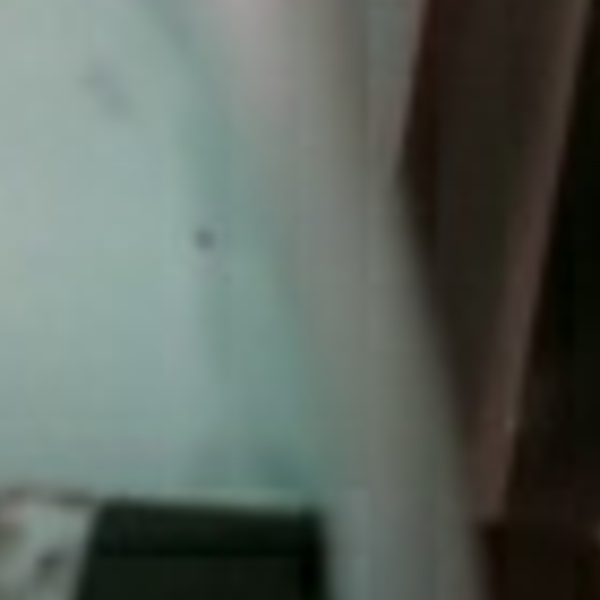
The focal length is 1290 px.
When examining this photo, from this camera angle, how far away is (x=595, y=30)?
102 millimetres

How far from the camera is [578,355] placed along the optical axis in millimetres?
104

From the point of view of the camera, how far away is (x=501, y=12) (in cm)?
10.3

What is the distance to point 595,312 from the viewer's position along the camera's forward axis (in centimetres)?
10.4

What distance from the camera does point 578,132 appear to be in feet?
0.34

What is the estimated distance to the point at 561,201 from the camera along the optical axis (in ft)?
0.34
